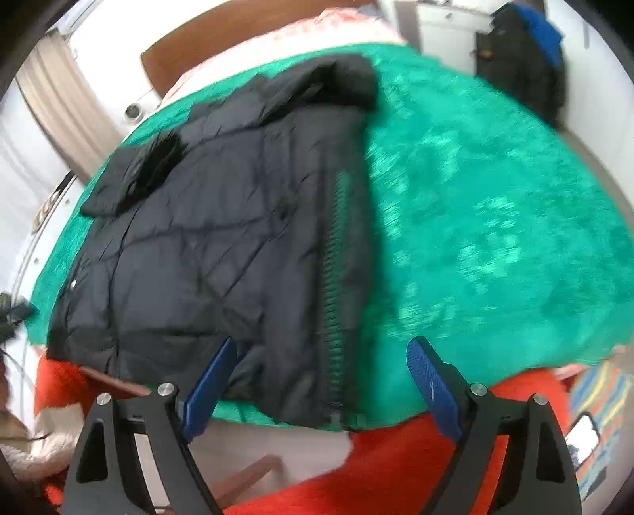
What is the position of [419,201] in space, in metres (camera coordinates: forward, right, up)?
(0.194, 0.086, 0.061)

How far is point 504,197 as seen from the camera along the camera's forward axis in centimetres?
16.9

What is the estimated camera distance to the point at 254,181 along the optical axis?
192 millimetres

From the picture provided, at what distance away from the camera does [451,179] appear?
19.6 centimetres

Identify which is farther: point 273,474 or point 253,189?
point 273,474

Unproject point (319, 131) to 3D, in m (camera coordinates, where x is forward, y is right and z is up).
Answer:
(0.197, 0.000, 0.126)

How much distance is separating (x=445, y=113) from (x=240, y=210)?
11.26 inches

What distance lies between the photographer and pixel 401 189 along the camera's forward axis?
0.205m

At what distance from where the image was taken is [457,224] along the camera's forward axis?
17.4cm

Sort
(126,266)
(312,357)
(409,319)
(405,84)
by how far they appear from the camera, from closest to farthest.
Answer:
(312,357) → (409,319) → (126,266) → (405,84)

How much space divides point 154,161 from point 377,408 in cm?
38.7

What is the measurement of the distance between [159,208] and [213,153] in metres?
0.092

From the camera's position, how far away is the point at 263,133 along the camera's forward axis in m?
0.245

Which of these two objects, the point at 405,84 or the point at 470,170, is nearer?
the point at 470,170

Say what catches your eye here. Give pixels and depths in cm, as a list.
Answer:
- quilted jacket (206,246): 17.3 cm
- blanket (495,238): 15.9 cm
- furry collar (337,79): 24.6 cm

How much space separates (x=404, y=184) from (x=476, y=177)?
7.4 cm

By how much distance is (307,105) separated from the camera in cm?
27.0

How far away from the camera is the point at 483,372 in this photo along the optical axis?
0.124 m
